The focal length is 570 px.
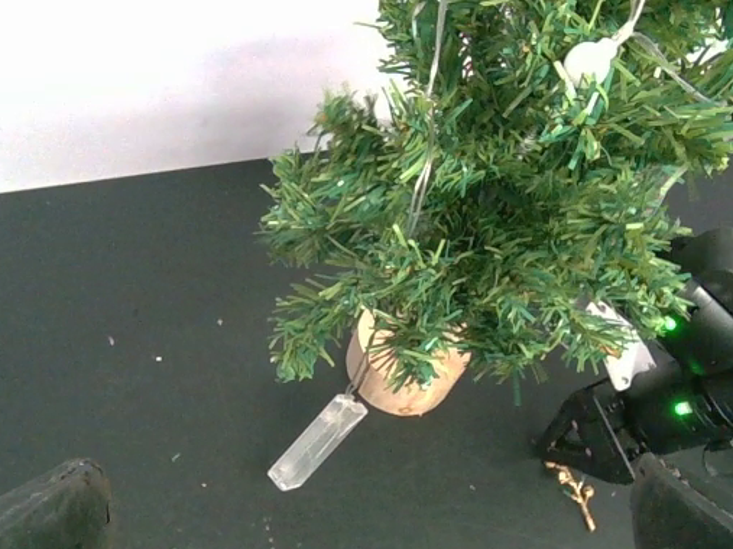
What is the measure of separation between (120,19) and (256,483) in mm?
365

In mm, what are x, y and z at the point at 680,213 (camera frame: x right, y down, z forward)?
(393, -77, 706)

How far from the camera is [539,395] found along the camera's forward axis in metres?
0.499

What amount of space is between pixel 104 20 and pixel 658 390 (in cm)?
47.6

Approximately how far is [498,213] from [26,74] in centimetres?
38.1

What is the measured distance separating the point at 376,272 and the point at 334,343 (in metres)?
0.254

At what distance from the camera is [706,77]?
0.238 m

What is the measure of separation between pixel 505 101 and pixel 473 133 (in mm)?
24

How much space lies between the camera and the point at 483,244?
275 millimetres

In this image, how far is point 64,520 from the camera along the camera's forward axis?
0.264 feet

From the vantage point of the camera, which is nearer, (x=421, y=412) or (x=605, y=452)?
(x=605, y=452)

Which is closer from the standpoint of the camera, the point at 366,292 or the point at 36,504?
the point at 36,504

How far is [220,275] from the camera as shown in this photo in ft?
1.668

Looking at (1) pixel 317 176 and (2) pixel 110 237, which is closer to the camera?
(1) pixel 317 176

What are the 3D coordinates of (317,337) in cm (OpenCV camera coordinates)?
(-2.7, 3.5, 31.5)

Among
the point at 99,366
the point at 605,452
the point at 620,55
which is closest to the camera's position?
the point at 620,55

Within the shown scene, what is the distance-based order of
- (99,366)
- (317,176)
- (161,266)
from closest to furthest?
(317,176)
(99,366)
(161,266)

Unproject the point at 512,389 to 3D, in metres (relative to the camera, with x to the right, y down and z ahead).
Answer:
(0.129, 0.102, 0.498)

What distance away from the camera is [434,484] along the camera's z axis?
429mm

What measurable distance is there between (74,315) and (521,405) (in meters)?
0.380

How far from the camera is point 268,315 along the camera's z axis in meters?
0.493

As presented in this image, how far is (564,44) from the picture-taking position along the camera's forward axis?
0.204 meters

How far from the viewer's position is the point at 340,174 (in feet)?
0.911
